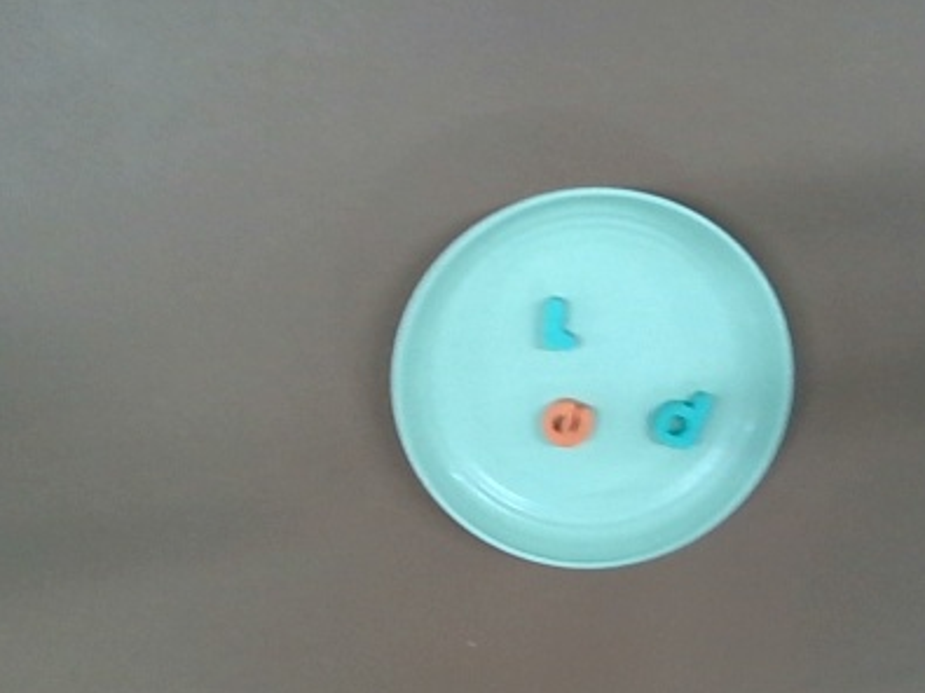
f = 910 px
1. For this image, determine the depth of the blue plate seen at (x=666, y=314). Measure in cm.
Roughly 46.0 cm
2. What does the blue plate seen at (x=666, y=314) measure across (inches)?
Roughly 7.9 in
